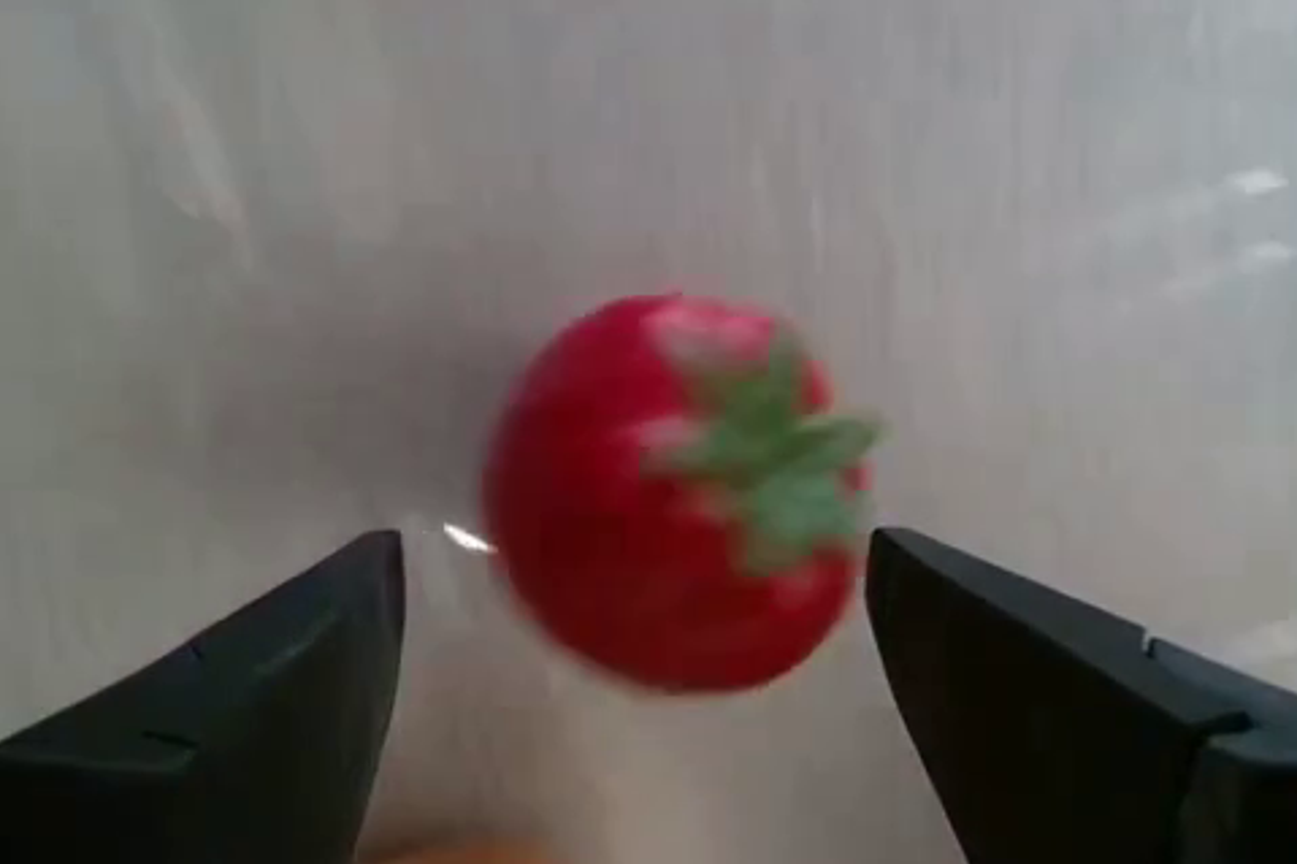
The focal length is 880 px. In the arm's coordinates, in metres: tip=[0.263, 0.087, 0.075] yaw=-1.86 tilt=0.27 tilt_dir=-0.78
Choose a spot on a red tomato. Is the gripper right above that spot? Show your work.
Red tomato: at (675, 459)
Where the gripper would land: (615, 521)
Error right in the image ~ 0.009 m
Error up in the image ~ 0.009 m
Image right, in the arm's axes = (cos(yaw), sin(yaw)) = (cos(-1.86), sin(-1.86)) = (-0.285, -0.958)
Image up, in the arm's axes = (-sin(yaw), cos(yaw)) = (0.958, -0.285)
Move = error right * image right + error up * image up = 0.009 * (-0.285, -0.958) + 0.009 * (0.958, -0.285) = (0.006, -0.011) m
Target = tip + move = (0.263, 0.087) + (0.006, -0.011) = (0.269, 0.076) m
Distance to move = sqrt(0.006**2 + (-0.011)**2) = 0.013 m
Lined up (within 0.02 m)? 0.013 < 0.02, so yes
